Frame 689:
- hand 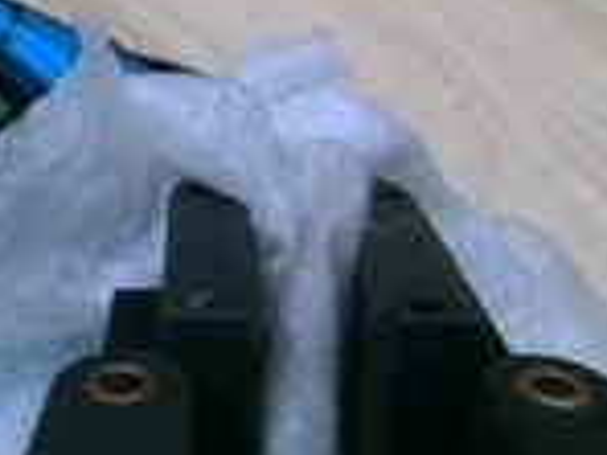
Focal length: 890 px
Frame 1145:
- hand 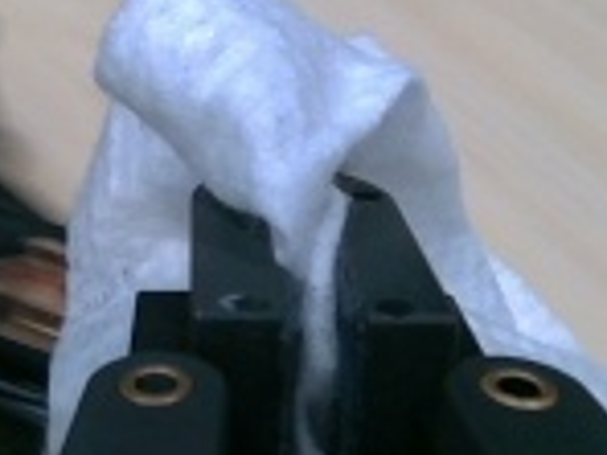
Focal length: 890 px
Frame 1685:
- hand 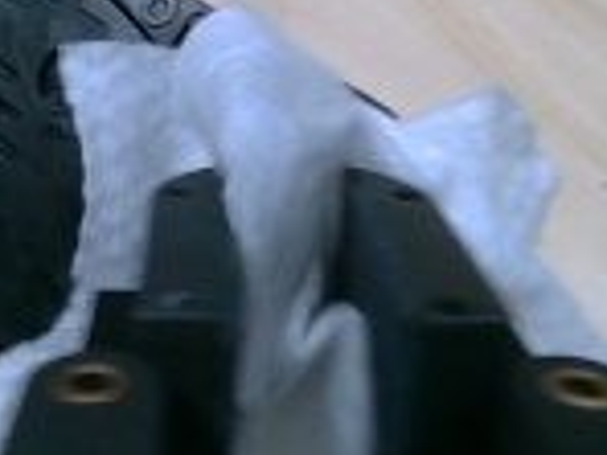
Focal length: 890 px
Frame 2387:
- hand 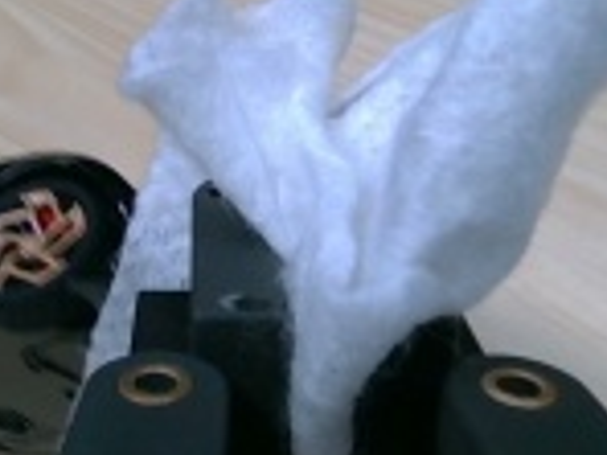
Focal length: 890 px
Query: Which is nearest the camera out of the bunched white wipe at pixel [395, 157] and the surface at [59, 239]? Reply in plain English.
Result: The bunched white wipe at pixel [395, 157] is the nearer one.
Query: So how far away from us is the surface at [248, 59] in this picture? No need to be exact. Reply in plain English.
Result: About 91mm.
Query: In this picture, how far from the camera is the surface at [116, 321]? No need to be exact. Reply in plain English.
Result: Somewhere near 104mm.
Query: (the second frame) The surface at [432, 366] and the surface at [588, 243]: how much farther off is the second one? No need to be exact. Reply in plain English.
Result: Around 146mm, I think.
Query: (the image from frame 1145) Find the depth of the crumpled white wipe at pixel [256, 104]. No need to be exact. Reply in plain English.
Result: About 93mm from the camera.
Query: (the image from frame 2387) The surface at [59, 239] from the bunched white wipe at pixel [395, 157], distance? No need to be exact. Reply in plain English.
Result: That's roughly 51mm.
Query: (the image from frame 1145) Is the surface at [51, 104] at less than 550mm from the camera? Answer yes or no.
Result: Yes
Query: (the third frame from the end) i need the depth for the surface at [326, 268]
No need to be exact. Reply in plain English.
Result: Roughly 90mm from the viewpoint.
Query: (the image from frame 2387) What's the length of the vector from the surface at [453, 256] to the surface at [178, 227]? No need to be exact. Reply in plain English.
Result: Roughly 31mm.
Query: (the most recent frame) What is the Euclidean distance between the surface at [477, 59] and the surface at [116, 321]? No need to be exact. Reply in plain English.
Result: 52mm or so.
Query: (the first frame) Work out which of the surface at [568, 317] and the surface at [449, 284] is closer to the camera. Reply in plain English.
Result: The surface at [449, 284] is closer.
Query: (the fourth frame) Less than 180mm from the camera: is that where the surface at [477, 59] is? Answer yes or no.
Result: Yes
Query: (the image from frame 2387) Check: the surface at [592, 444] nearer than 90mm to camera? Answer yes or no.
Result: Yes
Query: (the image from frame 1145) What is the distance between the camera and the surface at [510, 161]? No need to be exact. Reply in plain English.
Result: Around 236mm.
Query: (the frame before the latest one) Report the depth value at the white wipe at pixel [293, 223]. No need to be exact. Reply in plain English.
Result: Close to 90mm.
